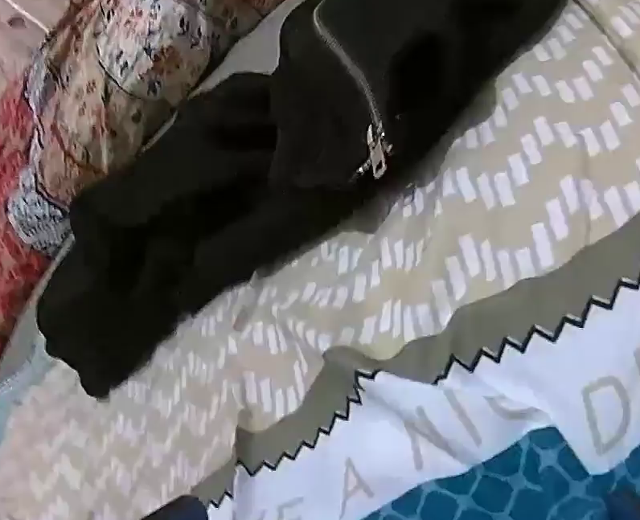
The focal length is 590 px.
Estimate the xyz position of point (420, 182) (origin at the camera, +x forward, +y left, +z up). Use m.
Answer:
(0.252, -0.042, 0.033)

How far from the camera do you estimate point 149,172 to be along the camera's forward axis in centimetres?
36.7

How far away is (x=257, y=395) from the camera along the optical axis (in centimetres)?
25.9

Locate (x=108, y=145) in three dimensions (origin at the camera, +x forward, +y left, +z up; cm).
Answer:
(76.2, 28.3, 15.9)

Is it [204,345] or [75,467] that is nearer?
[204,345]

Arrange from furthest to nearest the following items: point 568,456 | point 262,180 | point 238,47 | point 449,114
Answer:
1. point 238,47
2. point 262,180
3. point 449,114
4. point 568,456

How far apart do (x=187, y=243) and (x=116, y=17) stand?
0.51 m

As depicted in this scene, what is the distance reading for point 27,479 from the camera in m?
0.49

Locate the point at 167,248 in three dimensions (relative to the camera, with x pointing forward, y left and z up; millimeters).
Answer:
(363, 94, 9)

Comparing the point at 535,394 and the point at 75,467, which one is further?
the point at 75,467

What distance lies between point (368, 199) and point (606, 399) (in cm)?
16.1

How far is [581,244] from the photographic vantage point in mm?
170

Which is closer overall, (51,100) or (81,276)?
(81,276)

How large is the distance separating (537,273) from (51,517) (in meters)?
0.40

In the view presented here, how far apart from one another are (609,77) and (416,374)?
131mm

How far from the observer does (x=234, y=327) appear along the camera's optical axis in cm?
31.4

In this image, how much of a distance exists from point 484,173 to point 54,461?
1.354ft

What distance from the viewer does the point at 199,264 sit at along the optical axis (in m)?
0.35

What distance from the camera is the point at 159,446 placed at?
31.4cm

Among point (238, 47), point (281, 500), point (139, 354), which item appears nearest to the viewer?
point (281, 500)

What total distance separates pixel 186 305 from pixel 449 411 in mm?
232

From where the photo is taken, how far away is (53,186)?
785mm

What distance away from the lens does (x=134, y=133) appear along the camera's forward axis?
2.496ft
